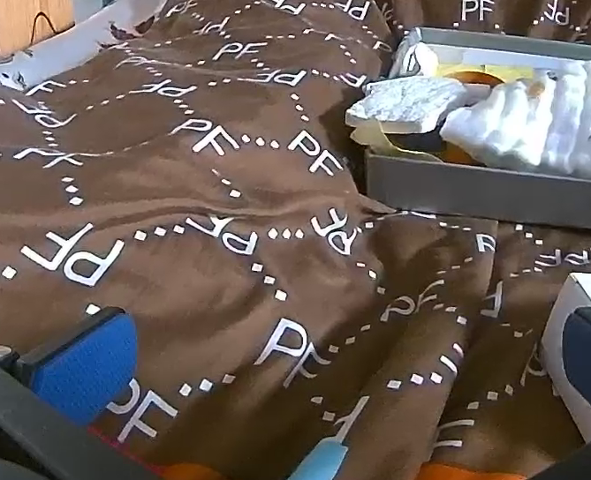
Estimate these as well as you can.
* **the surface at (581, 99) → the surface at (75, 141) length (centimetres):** 29
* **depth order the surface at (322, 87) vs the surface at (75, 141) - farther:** surface at (322, 87)
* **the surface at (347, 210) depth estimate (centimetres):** 37
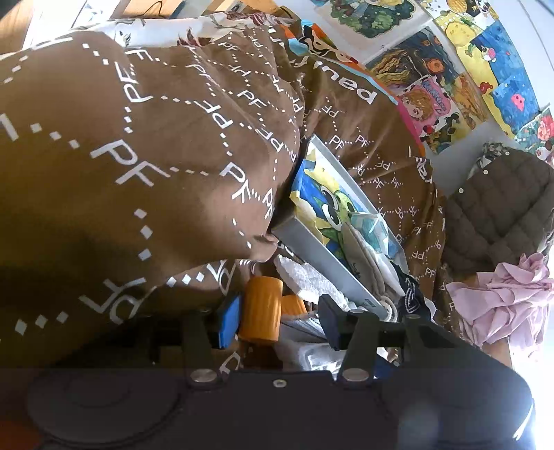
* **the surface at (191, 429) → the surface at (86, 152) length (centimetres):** 10
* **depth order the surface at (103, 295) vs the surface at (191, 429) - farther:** surface at (103, 295)
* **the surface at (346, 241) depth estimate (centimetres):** 37
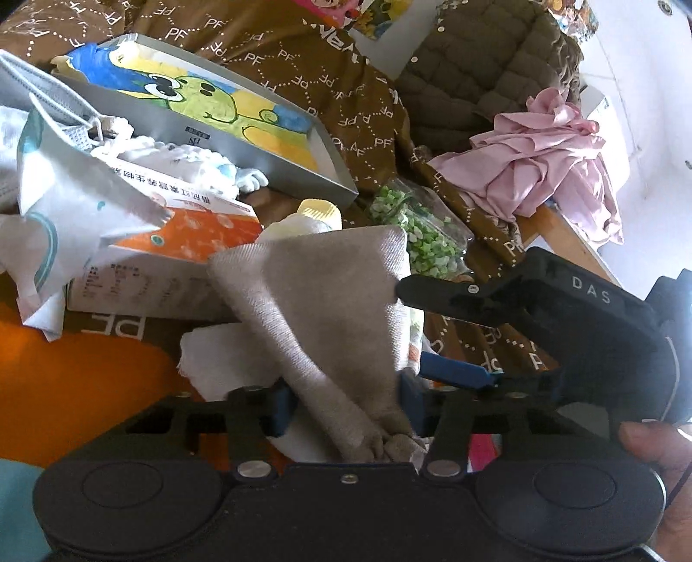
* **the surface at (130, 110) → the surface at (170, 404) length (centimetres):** 25
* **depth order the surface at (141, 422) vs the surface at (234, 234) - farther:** surface at (234, 234)
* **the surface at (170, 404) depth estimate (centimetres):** 8
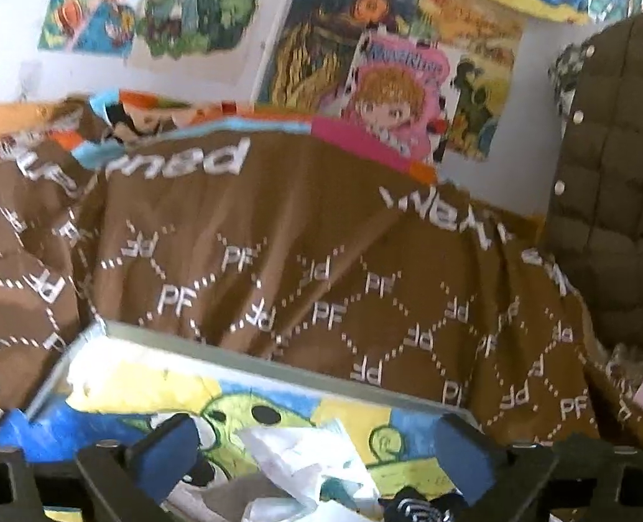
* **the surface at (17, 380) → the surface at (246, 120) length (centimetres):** 48
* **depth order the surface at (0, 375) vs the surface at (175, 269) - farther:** surface at (175, 269)
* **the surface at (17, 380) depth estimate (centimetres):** 25
